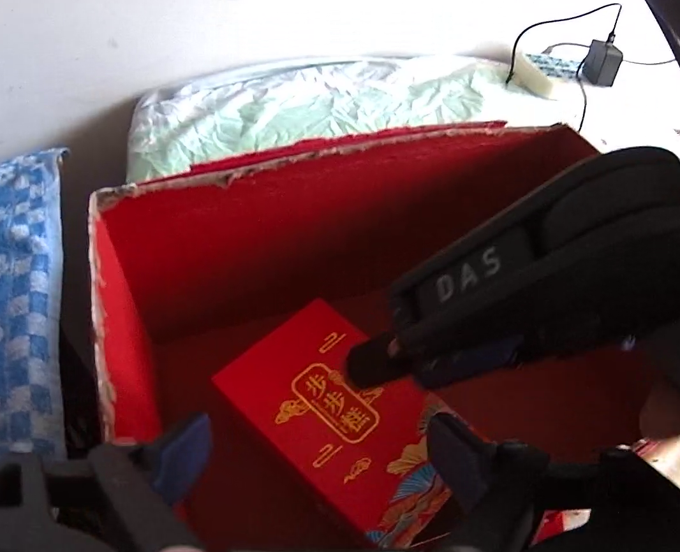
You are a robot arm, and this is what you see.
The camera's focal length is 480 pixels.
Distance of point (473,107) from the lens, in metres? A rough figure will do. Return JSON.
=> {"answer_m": 0.53}
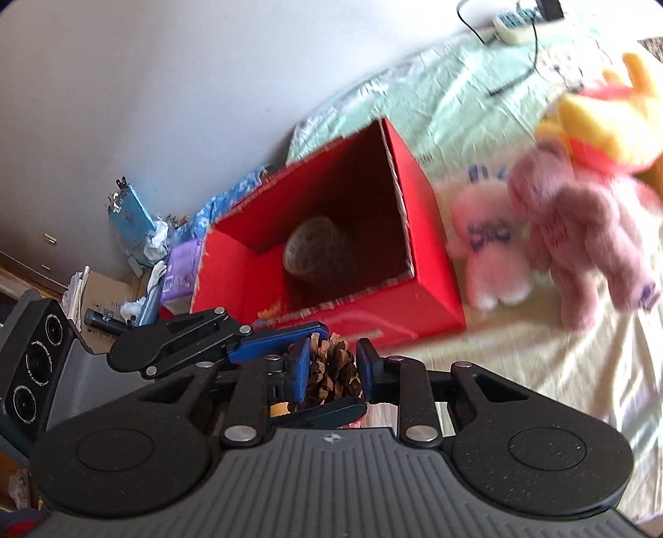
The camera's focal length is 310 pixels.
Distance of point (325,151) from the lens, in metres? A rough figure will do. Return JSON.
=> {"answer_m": 0.31}
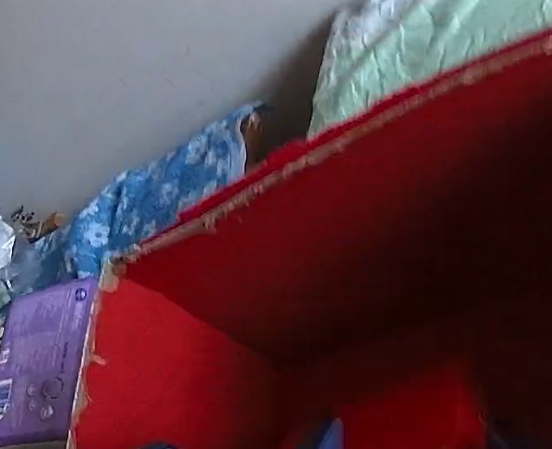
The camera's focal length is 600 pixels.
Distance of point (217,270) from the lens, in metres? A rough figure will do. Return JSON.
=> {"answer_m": 0.27}
